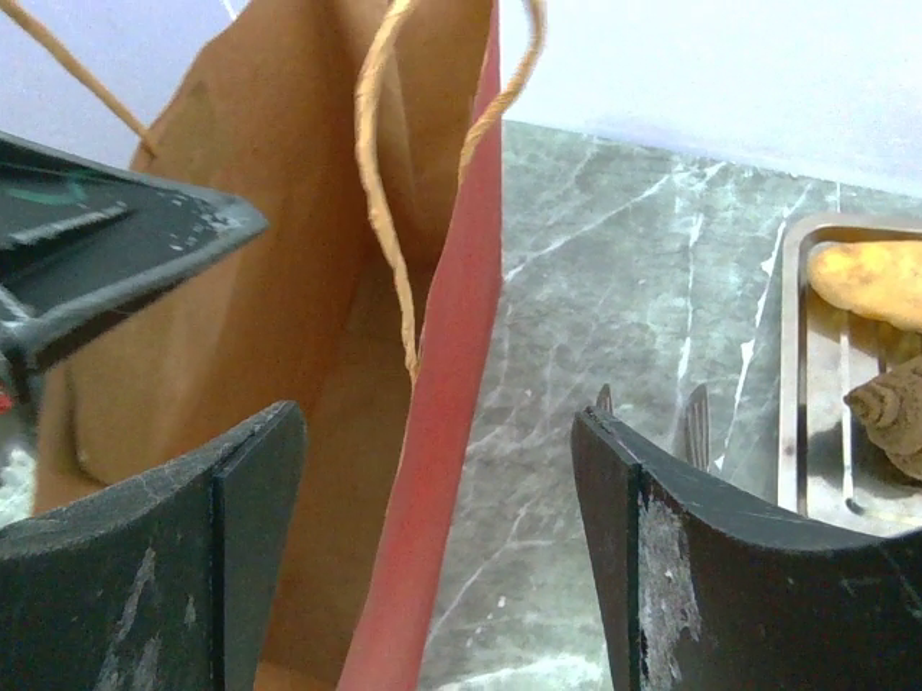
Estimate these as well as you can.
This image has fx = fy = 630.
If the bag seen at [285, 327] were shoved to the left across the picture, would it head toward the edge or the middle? the edge
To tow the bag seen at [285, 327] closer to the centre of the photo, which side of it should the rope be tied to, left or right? right
